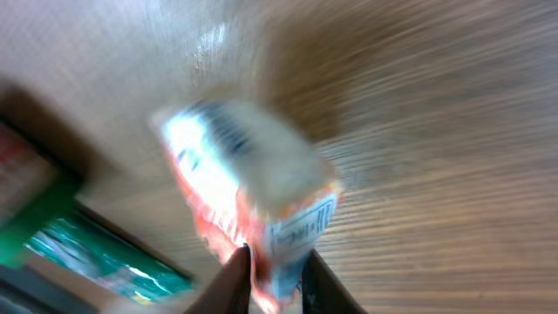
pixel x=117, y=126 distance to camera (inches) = 6.4
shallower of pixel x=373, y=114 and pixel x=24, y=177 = pixel x=373, y=114
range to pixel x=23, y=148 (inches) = 6.9
